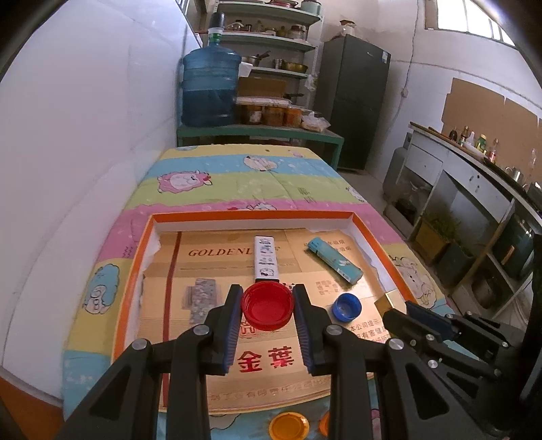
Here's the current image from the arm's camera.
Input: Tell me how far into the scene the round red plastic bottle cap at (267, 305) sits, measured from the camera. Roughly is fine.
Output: 12 centimetres or so.
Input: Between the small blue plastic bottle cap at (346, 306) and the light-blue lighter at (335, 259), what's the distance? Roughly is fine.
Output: approx 6 centimetres
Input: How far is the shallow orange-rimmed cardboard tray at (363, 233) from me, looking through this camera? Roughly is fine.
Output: About 28 centimetres.
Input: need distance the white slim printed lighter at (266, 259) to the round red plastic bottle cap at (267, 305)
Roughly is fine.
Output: It's about 11 centimetres.
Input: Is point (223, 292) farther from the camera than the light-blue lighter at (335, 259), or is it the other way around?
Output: Farther: the light-blue lighter at (335, 259)
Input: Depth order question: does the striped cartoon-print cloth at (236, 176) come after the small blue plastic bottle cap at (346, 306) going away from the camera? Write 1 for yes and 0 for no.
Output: 1
